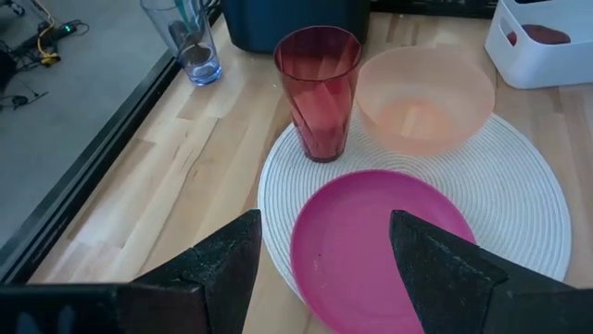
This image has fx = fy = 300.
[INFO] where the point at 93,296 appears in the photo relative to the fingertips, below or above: below
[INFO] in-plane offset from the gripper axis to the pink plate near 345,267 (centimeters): right 4 and down 16
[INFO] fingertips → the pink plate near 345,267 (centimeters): 24
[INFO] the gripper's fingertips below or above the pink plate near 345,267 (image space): above
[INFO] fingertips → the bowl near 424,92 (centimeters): 41
